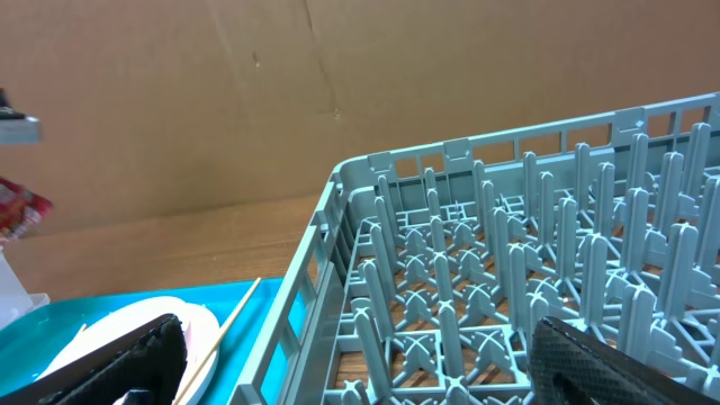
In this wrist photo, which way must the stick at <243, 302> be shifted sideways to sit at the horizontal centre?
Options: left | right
right
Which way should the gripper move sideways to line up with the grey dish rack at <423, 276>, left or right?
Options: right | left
right
